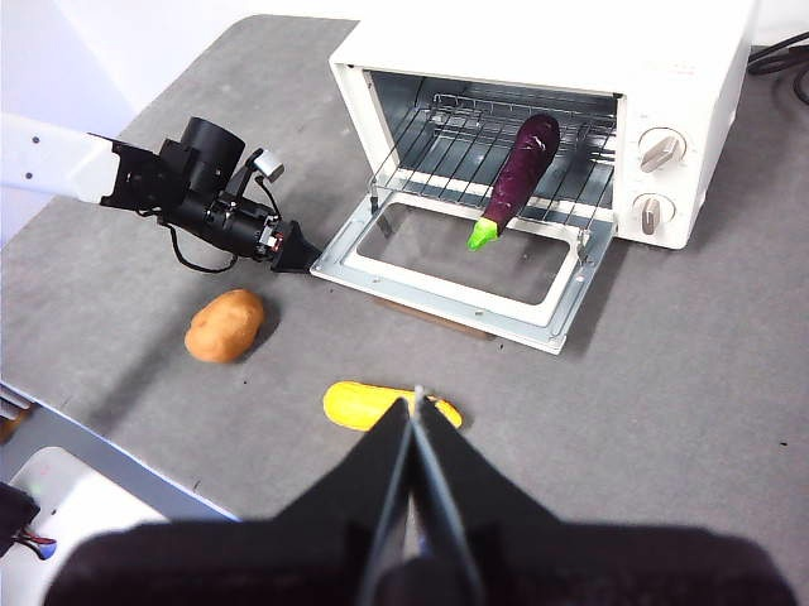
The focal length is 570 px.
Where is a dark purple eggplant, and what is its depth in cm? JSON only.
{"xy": [521, 171], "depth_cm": 54.6}
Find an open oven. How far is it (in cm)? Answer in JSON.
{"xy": [683, 65], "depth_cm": 44.3}
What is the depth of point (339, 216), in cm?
73.5
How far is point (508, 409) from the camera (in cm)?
53.5
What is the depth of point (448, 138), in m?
0.729
